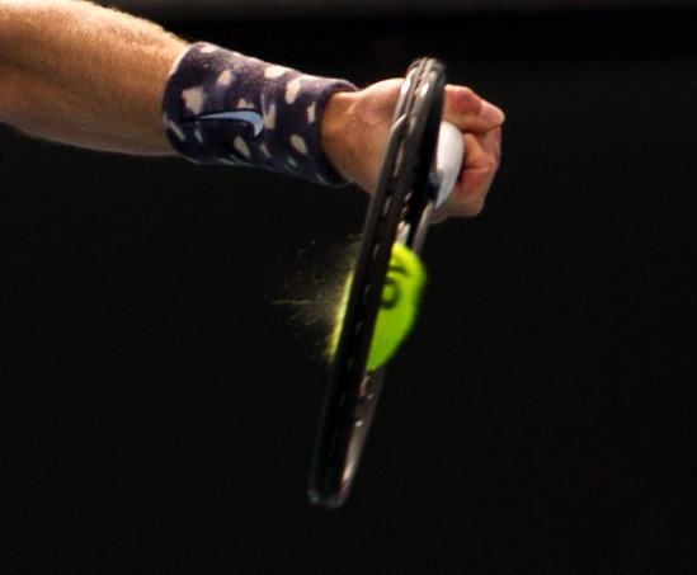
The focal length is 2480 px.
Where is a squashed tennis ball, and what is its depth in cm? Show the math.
Position in the image: (390, 307)
Edge pixels: (366, 366), (417, 255)
Apparent size = sqrt((417 - 366)^2 + (366 - 255)^2) = 122 px
Real size ≈ 6.3 cm
Depth = focal length * real size / apparent size = 2480 * 6.3 / 122 = 128.1 cm
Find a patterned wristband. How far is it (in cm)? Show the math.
Position in the image: (246, 112)
Edge pixels: (165, 89), (343, 180)
Apparent size = sqrt((343 - 165)^2 + (180 - 89)^2) = 200 px
Real size ≈ 12.6 cm
Depth = focal length * real size / apparent size = 2480 * 12.6 / 200 = 156.2 cm
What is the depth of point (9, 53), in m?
1.675
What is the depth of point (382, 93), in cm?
145.7
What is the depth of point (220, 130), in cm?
158.2
